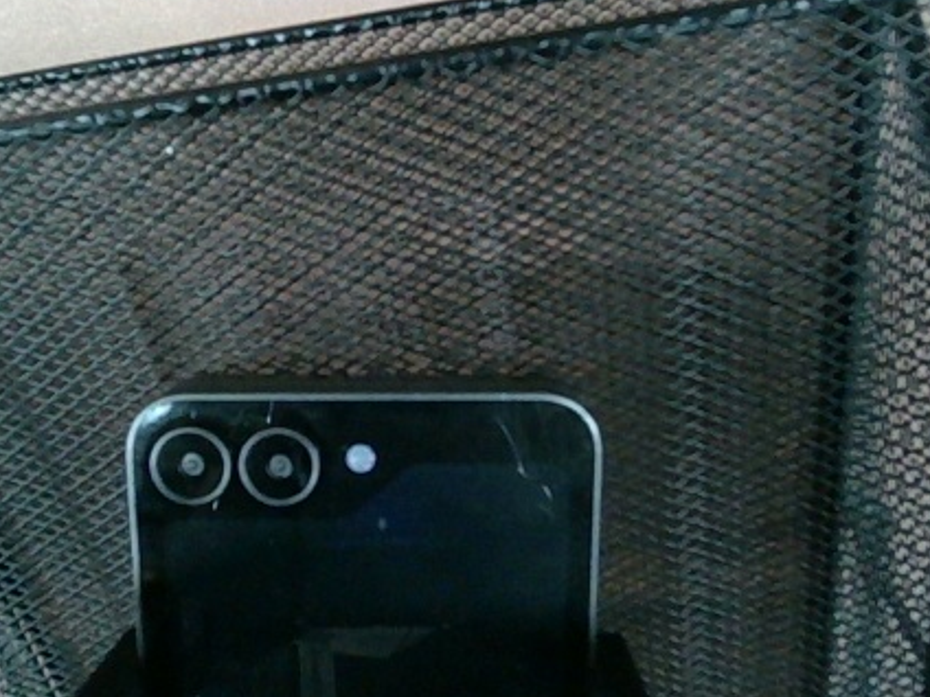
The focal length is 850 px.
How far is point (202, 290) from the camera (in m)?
0.20
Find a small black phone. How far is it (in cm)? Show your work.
Pixel: (367, 566)
Edge pixels: (142, 632), (593, 623)
Size in pixels = √((593 - 142)² + (632 - 623)²) = 451 px
Real size ≈ 7.1 cm
Distance from the camera = focal length · real size / size in pixels = 850 · 7.1 / 451 = 13.4 cm
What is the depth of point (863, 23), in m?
0.17
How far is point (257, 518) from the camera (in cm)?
12.8
